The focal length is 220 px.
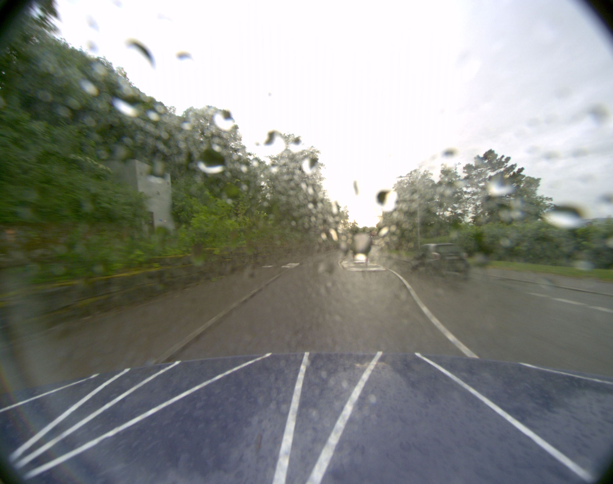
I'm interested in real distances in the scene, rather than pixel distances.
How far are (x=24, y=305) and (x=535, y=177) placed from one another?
193 ft

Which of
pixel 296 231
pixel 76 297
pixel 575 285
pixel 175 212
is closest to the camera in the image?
pixel 76 297

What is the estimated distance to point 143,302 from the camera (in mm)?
5618

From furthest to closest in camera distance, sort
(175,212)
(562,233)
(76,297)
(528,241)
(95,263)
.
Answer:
(175,212) → (528,241) → (562,233) → (95,263) → (76,297)

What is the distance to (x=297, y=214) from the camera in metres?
41.7

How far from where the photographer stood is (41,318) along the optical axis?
3487 mm

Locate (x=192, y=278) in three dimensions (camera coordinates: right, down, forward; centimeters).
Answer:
(-428, 127, 799)

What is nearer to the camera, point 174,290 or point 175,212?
point 174,290

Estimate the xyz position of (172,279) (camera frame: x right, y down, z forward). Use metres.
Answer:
(-4.35, 1.12, 6.91)

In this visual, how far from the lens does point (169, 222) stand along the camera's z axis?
784 inches

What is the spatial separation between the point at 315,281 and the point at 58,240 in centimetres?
1006

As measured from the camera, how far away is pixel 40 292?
13.8ft

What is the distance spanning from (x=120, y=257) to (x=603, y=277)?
52.7 feet

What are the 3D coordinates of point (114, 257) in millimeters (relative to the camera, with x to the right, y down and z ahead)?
(-5025, 327, 5593)

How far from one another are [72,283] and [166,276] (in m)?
2.24

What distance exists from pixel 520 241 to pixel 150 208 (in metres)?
28.1

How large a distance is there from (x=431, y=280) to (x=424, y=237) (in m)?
35.1

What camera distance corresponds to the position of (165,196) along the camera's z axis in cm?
1940

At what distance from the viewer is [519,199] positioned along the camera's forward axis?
3787cm

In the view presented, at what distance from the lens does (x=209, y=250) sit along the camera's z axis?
1049 cm

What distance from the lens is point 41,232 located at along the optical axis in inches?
295

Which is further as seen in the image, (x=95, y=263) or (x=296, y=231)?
(x=296, y=231)

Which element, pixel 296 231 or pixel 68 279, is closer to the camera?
pixel 68 279
